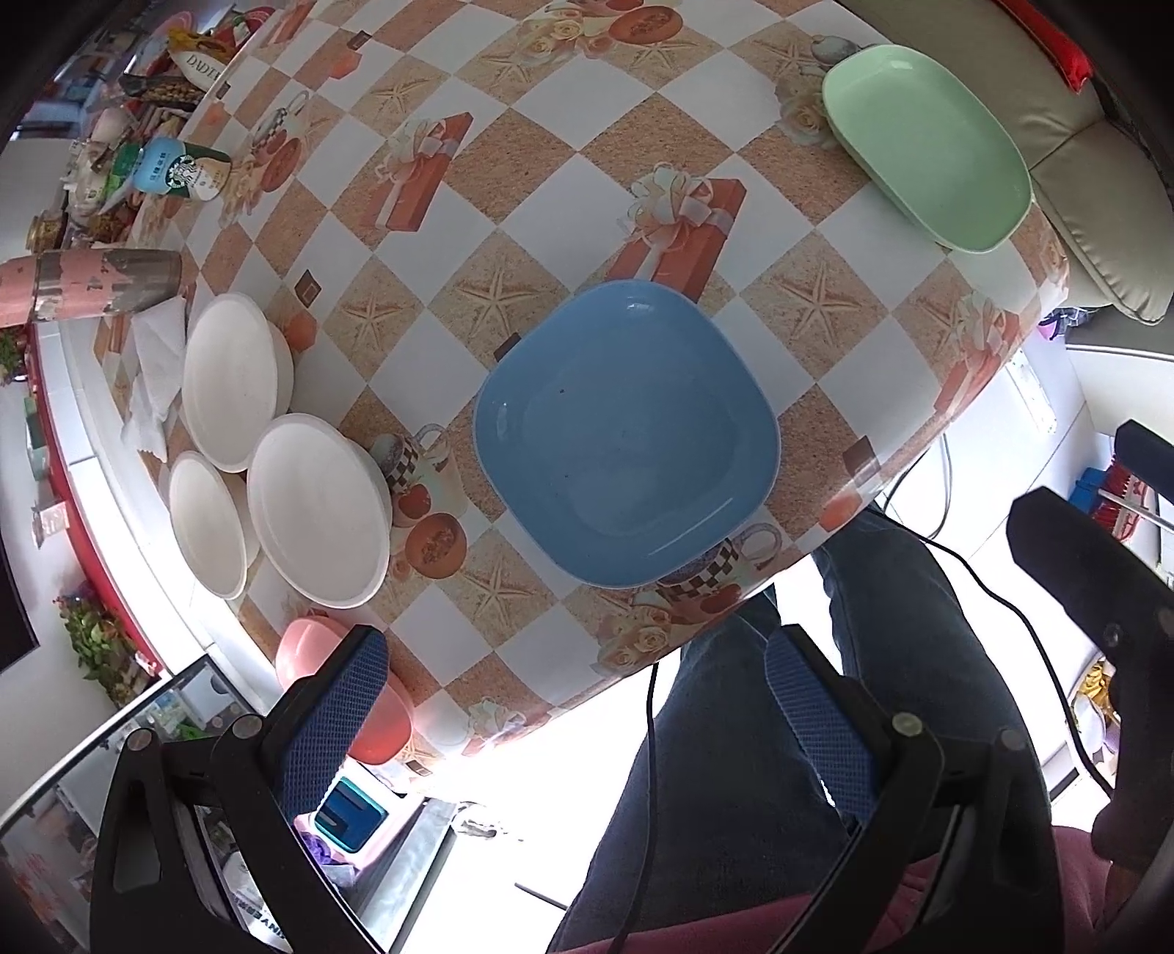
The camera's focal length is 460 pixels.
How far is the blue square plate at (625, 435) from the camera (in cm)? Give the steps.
True size ≈ 13.7 cm
Edges: (542, 322), (708, 548)
Size in the image = √((708 - 542)² + (548 - 322)²) = 280 px
Distance = focal length × true size / size in the image = 460 × 13.7 / 280 = 22.5 cm
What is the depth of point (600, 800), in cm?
112.0
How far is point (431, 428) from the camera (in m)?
0.243
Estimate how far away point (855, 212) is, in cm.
16.8
